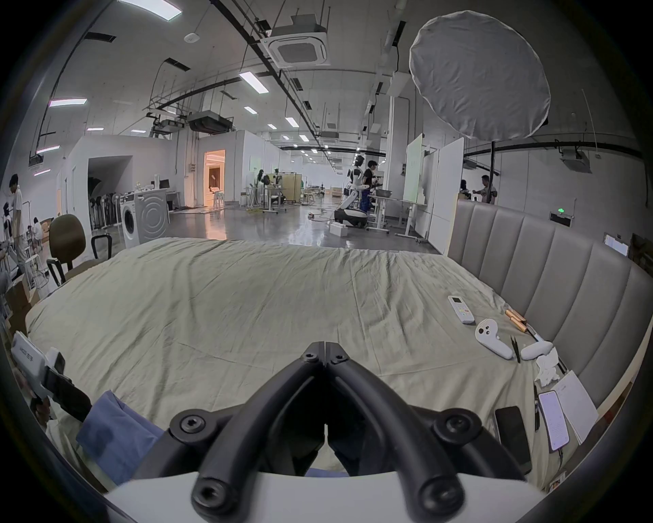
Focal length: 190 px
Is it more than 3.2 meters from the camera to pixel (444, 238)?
nope

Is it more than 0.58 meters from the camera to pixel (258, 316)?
nope

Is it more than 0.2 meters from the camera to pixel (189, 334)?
yep

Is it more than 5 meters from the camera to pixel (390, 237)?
nope

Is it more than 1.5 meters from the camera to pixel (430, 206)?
yep

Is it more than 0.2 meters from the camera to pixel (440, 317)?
yep

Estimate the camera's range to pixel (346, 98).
5.41 meters

